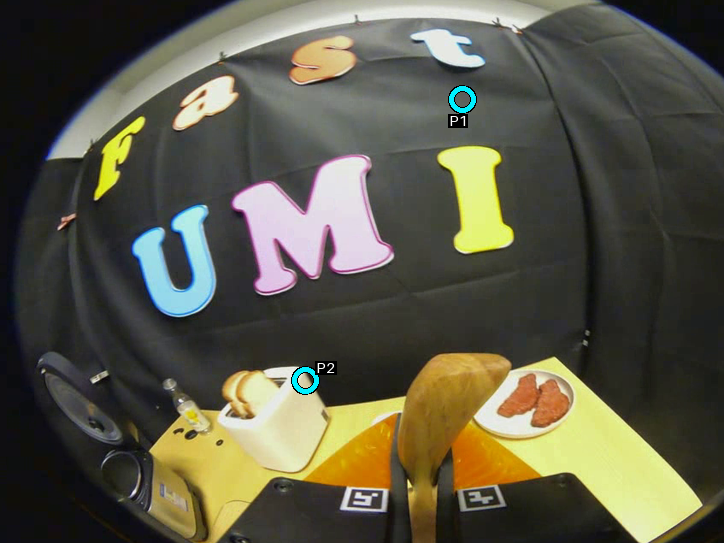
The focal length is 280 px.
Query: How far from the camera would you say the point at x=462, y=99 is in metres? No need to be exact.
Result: 0.62 m.
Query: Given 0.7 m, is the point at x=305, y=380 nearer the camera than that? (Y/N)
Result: Y.
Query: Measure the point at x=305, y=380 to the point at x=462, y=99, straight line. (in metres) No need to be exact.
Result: 0.92 m.
